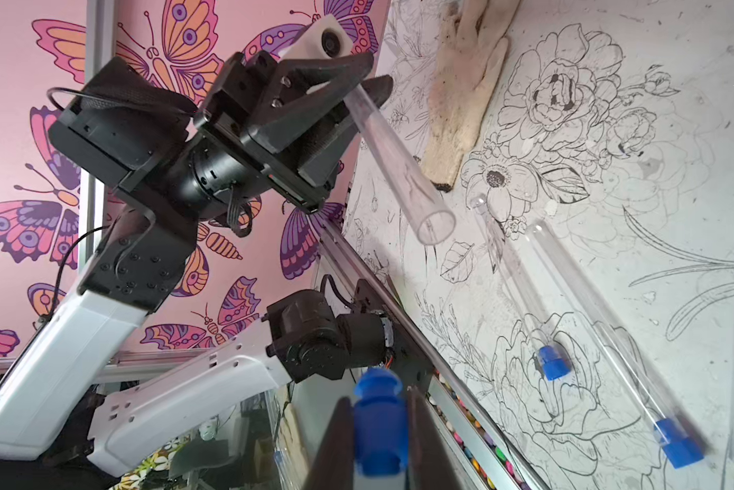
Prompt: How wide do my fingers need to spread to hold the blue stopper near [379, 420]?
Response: About 1.2 cm

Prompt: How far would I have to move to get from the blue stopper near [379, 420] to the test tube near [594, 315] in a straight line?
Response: About 22.2 cm

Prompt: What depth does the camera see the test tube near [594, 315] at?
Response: About 24.6 cm

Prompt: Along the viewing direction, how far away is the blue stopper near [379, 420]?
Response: About 8.3 cm

